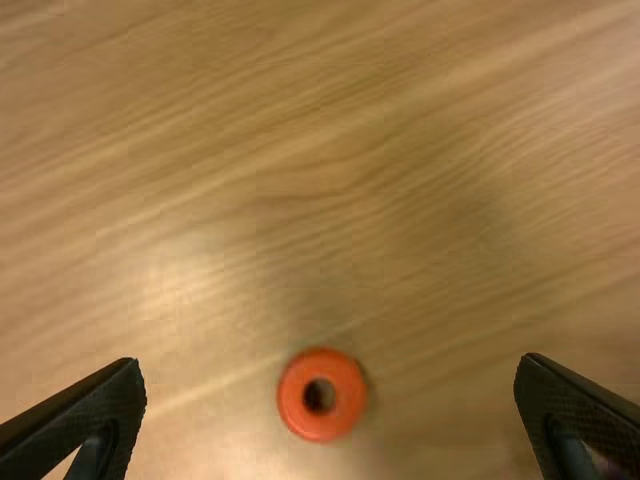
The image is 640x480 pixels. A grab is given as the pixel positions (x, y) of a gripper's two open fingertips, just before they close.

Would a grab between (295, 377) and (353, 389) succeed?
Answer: No

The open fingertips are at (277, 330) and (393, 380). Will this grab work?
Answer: No

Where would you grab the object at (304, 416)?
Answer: [[263, 368], [384, 412]]

